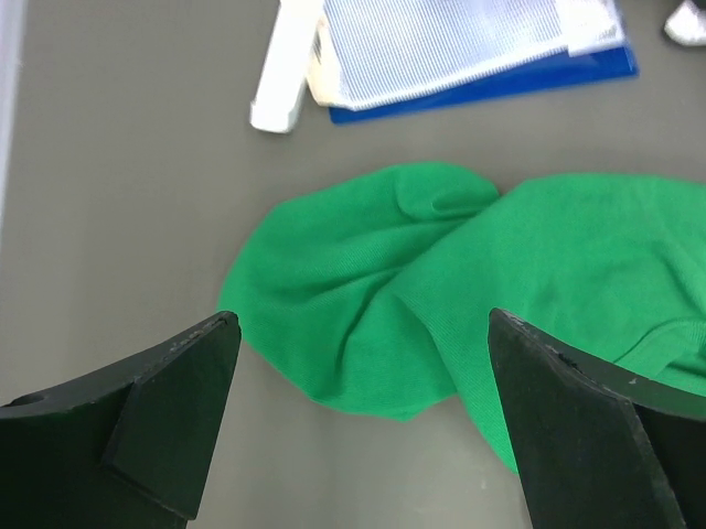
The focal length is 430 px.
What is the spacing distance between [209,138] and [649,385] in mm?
350

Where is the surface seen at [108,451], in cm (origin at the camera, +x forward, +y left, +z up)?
(7.5, 4.4, -3.3)

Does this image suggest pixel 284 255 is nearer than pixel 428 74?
Yes

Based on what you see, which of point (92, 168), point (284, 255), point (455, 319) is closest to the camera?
point (455, 319)

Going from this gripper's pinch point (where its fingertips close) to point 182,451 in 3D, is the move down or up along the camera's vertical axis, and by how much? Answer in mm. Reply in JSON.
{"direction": "down", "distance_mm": 26}

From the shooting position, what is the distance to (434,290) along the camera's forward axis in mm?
262

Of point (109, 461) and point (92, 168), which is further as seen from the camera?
point (92, 168)

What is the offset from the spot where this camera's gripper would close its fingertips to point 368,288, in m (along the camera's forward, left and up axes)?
(0.139, -0.006, 0.004)

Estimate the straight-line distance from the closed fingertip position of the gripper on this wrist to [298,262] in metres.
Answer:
0.150

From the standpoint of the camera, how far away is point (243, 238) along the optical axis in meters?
0.337

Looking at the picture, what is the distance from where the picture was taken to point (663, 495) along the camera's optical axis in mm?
63

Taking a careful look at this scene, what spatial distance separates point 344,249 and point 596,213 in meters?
0.167

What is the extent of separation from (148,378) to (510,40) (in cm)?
36.6

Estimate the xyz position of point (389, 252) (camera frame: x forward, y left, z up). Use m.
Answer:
(0.294, -0.021, 0.008)

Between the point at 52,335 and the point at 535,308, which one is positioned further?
the point at 52,335

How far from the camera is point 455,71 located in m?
0.343

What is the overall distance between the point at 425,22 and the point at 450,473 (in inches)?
13.74

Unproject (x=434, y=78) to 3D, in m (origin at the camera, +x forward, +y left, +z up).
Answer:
(0.343, -0.060, 0.149)

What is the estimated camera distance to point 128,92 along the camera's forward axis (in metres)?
0.368

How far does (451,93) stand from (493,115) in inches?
1.49

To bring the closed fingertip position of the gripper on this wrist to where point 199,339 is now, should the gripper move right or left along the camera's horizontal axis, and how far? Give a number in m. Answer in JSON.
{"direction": "left", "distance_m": 0.044}

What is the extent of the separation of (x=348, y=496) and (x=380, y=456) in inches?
1.38

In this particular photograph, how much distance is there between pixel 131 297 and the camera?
334mm

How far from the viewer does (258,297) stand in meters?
0.287

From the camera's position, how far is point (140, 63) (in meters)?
0.372

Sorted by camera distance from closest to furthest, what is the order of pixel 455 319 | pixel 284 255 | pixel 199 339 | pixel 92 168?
1. pixel 199 339
2. pixel 455 319
3. pixel 284 255
4. pixel 92 168

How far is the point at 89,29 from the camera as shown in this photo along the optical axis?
382 millimetres
